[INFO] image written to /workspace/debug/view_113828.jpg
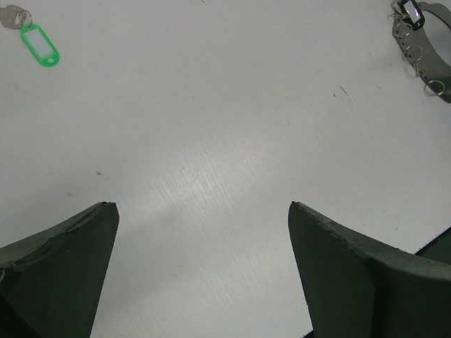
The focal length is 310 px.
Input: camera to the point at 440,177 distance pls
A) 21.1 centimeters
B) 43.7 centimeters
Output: B
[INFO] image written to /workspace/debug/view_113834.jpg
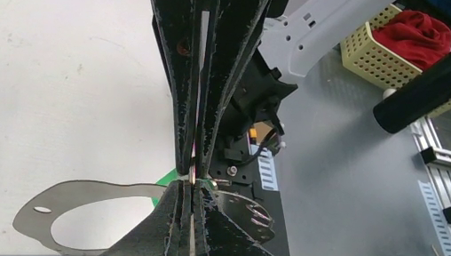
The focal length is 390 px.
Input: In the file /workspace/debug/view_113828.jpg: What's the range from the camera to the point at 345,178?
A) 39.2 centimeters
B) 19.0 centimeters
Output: A
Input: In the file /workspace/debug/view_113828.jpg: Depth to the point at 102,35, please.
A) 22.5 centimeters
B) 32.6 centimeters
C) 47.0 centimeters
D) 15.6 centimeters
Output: B
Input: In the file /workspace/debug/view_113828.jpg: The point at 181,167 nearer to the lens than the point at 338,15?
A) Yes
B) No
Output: A
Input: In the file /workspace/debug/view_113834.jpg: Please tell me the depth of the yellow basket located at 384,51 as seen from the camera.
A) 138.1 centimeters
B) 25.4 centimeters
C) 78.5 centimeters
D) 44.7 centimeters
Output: C
